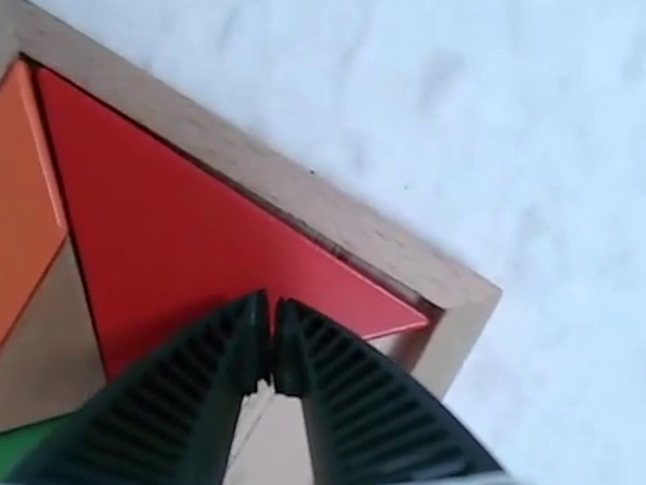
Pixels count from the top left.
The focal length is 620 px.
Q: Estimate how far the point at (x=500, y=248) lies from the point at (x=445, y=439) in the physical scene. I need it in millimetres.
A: I get 71 millimetres.
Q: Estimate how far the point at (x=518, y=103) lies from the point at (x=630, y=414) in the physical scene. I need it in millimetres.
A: I get 82 millimetres.
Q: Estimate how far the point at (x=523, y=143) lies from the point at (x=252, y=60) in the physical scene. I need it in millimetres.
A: I get 67 millimetres.
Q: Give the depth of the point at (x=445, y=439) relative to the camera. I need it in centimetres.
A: About 9.1 centimetres.
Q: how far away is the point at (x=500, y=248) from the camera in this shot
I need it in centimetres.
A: 15.1 centimetres from the camera.
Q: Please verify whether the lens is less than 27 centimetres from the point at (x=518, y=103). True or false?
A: True.
